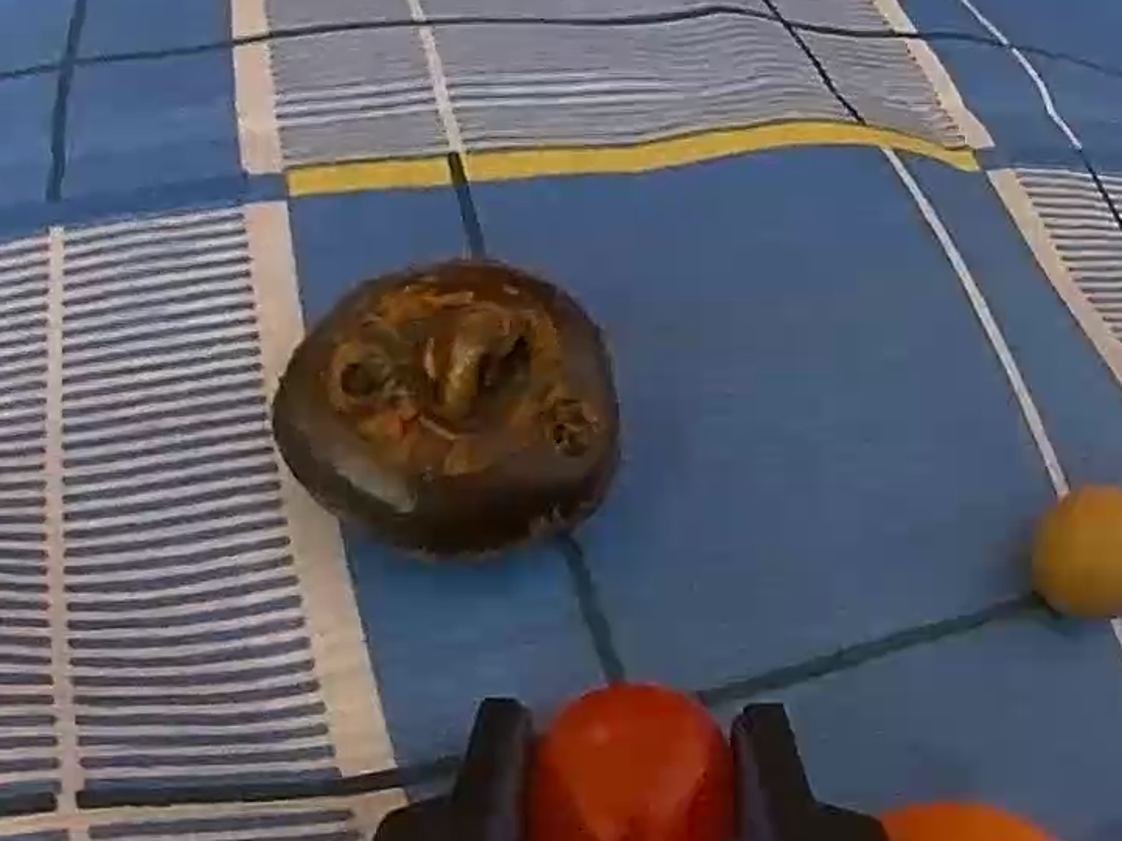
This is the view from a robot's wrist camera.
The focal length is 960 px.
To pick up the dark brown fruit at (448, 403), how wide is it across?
0.048 m
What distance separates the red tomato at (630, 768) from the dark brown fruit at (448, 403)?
0.053 m
